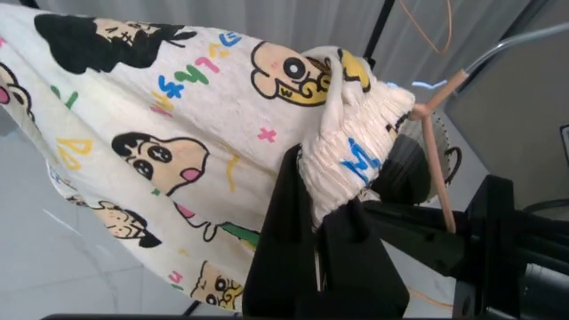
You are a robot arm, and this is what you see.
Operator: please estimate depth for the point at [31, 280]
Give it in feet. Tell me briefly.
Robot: I'd say 3.5ft.
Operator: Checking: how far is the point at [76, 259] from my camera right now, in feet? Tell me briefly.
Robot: Approximately 3.7ft.
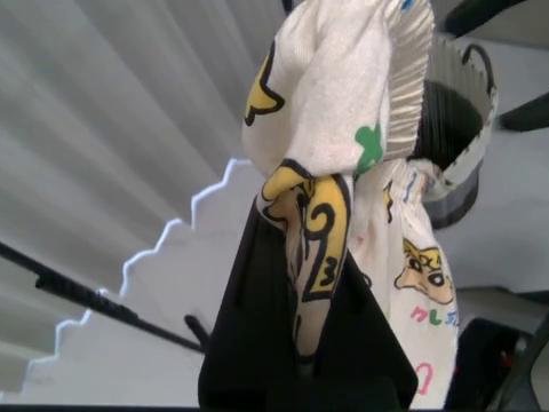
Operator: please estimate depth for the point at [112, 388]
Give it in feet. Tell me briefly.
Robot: I'd say 4.3ft.
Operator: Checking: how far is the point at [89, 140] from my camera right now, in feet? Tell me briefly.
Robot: Approximately 3.9ft.
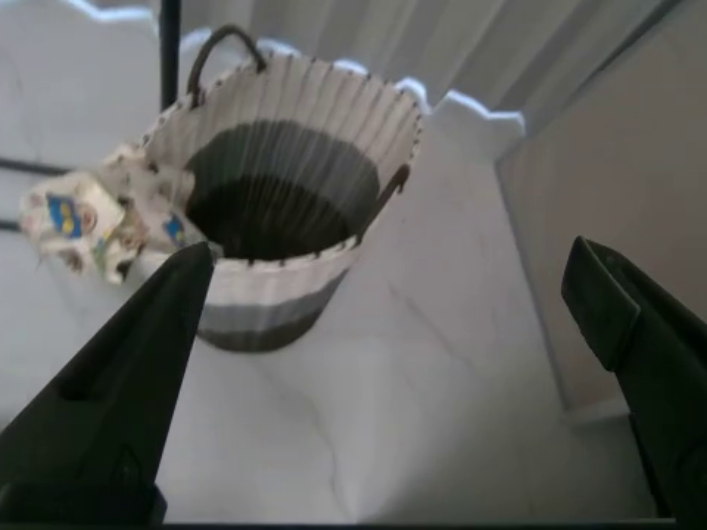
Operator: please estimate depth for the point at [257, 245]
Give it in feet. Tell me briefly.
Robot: I'd say 3.5ft.
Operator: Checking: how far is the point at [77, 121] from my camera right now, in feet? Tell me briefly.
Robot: Approximately 3.5ft.
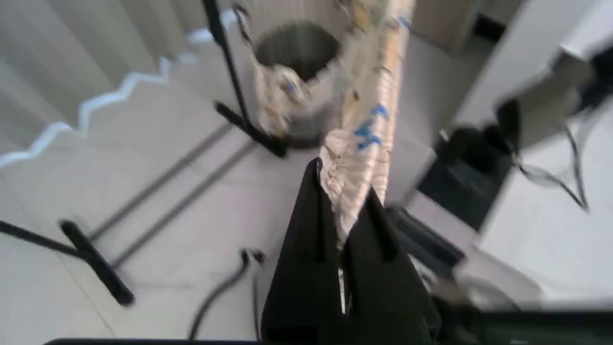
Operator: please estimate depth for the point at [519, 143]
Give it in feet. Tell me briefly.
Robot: I'd say 1.7ft.
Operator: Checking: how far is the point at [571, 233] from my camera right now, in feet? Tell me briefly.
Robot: Approximately 3.4ft.
